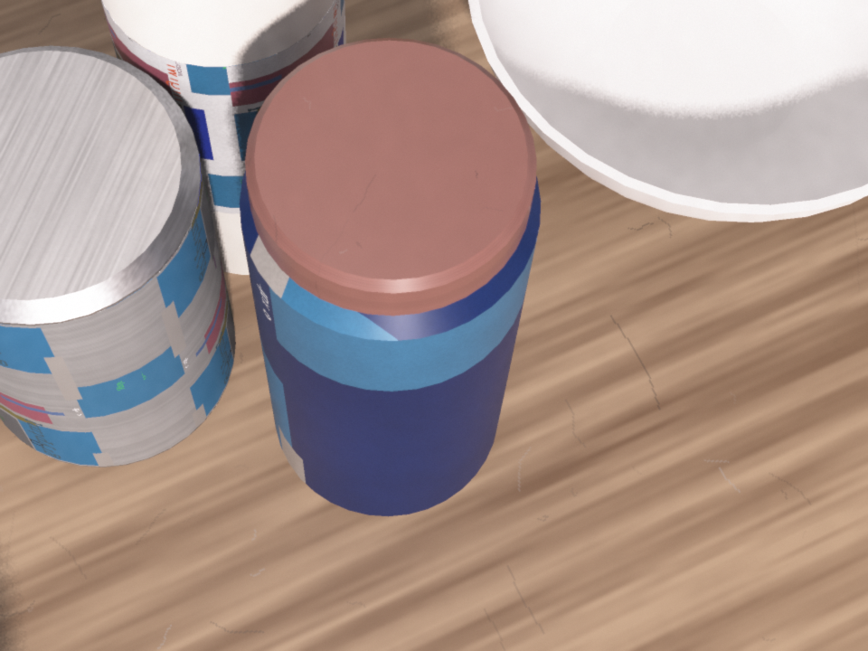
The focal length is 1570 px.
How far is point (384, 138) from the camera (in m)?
0.321
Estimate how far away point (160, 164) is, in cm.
36.5
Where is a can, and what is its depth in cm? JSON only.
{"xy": [104, 262], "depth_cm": 35.5}
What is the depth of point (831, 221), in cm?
49.0
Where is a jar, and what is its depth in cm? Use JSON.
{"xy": [389, 267], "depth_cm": 31.0}
